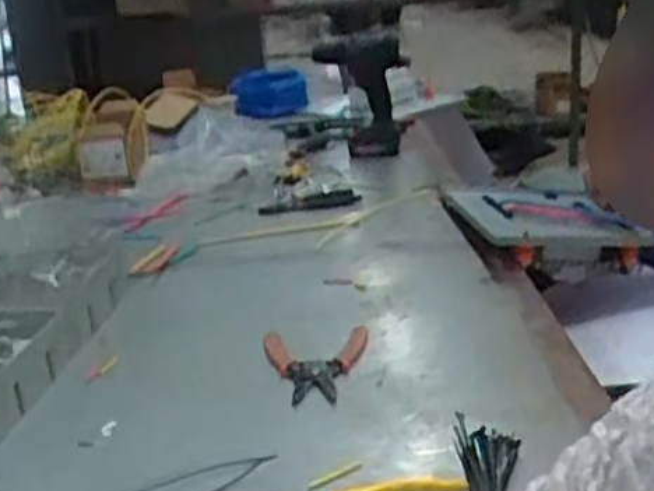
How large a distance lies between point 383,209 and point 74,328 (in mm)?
634

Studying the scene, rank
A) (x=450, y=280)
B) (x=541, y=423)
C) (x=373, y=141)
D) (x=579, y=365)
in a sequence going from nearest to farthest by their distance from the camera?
(x=541, y=423) → (x=579, y=365) → (x=450, y=280) → (x=373, y=141)

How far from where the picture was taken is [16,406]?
84.1 centimetres

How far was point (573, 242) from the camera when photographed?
1.230 meters

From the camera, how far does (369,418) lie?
0.820m

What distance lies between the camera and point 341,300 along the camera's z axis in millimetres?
1117

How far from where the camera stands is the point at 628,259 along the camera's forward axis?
1216mm

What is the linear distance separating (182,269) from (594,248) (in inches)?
22.41

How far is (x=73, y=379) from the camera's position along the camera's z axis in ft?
3.042

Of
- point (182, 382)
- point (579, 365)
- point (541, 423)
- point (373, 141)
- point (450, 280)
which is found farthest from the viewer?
point (373, 141)

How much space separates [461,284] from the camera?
3.764 feet

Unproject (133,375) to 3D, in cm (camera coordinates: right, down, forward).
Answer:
(-21.0, 14.1, 96.8)

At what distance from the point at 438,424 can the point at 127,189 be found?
117.4 centimetres

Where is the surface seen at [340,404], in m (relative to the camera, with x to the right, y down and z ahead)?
(0.013, 0.151, 0.847)

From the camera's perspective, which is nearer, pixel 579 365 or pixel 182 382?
pixel 579 365

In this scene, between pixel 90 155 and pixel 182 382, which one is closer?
pixel 182 382

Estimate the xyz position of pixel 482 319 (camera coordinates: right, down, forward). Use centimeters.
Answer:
(17.7, 8.4, 102.2)

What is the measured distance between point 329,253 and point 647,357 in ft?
1.514

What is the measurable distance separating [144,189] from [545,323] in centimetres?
105.6

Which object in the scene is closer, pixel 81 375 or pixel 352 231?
pixel 81 375

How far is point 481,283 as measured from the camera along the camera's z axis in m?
1.149

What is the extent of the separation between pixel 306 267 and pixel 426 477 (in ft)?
1.861

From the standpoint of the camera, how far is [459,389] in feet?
2.806
